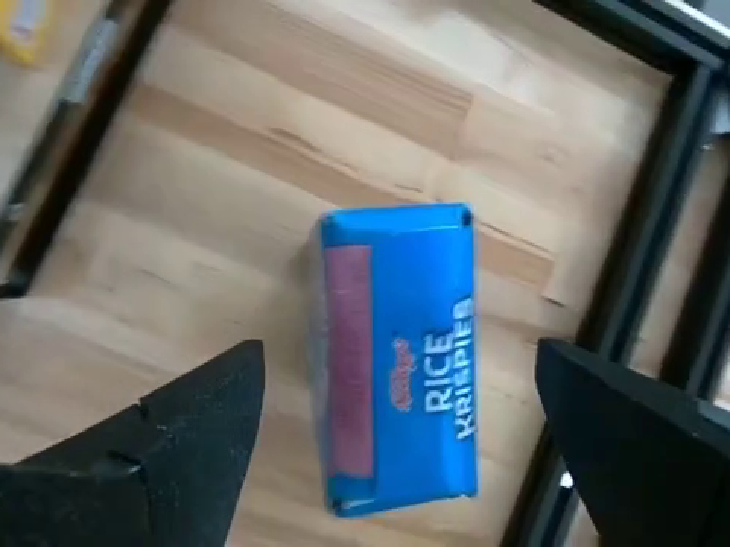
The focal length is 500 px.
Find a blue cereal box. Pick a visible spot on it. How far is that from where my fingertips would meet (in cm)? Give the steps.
Where the fingertips would meet: pixel (406, 358), depth ≈ 10.9 cm
Blue cereal box: pixel (391, 341), depth ≈ 11.5 cm
Ahead = object depth - fingertip depth = 11.5 - 10.9 = 0.6 cm
Right of the fingertips ≈ -0.3 cm
Down from the fingertips ≈ -0.3 cm
Total distance = sqrt(ahead^2 + right^2 + down^2) = sqrt(0.6^2 + (-0.3)^2 + (-0.3)^2) = 0.7 cm
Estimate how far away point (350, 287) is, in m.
0.11
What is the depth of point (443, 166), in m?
0.25
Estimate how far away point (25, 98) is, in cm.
17.5
